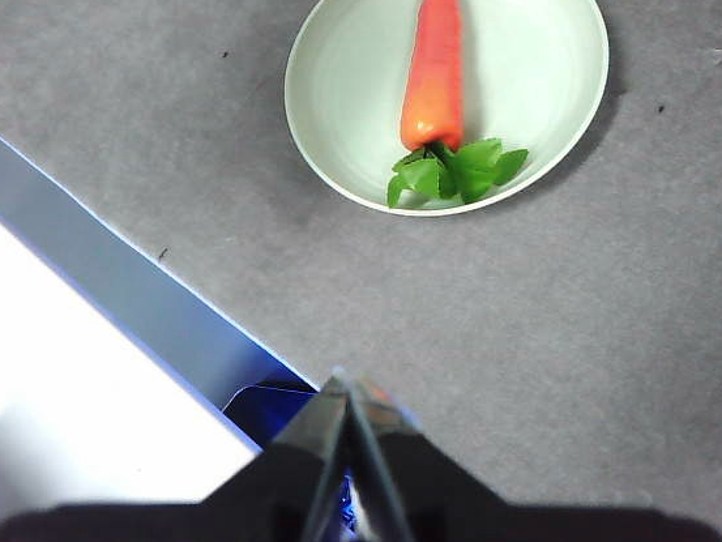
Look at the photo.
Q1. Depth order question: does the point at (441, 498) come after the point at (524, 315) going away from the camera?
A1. No

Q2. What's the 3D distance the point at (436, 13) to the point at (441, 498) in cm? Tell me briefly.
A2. Around 36.4cm, point to point.

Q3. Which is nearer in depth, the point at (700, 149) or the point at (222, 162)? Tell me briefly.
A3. It's the point at (700, 149).

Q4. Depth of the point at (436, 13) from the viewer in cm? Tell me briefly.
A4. I'd say 38.4cm.

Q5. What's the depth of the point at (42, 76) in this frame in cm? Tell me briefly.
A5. Depth: 48.1cm.

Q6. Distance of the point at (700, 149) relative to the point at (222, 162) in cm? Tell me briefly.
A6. Straight line: 30.3cm.

